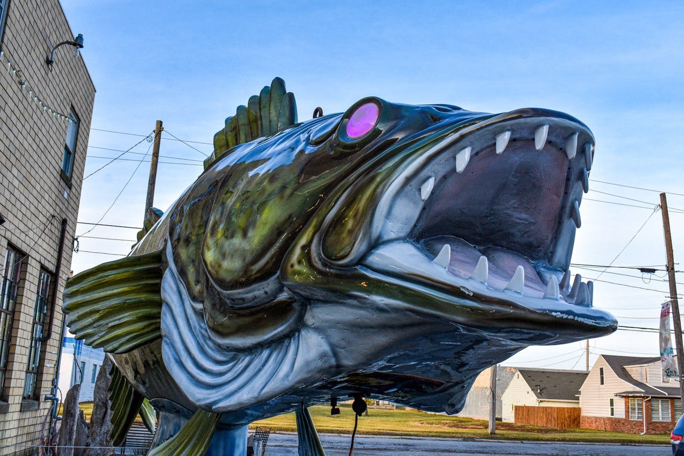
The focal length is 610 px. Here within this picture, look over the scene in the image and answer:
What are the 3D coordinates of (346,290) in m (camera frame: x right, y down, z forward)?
(0.01, 0.17, 1.63)

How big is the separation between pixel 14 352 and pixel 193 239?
346 inches

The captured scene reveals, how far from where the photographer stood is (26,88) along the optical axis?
941cm

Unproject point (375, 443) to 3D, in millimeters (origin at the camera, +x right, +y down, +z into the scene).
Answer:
(1043, 6725, 18906)

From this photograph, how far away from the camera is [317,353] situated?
1.73m

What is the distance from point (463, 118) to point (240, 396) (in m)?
1.08

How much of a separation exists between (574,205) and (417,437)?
2283 cm

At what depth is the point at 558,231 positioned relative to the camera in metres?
1.84

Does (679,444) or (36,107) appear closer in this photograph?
(679,444)

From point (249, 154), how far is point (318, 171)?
1.62ft

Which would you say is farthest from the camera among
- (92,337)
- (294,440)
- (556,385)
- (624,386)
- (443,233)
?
(556,385)

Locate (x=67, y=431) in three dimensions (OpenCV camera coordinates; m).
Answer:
(-4.15, 3.07, 9.14)

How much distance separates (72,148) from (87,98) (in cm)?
131

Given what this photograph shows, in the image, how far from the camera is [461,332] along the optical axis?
1627 millimetres

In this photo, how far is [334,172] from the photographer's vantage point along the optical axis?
182 cm

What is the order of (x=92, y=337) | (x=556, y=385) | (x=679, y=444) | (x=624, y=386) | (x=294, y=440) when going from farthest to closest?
(x=556, y=385) → (x=624, y=386) → (x=294, y=440) → (x=679, y=444) → (x=92, y=337)

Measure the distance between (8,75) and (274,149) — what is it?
26.4 ft

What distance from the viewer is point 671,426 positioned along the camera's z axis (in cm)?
3931

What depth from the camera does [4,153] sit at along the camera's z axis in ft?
28.5

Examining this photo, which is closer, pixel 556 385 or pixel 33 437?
pixel 33 437

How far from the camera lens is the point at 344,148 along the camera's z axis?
183 centimetres

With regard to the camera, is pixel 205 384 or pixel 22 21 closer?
pixel 205 384

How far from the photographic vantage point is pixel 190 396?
2.05 meters
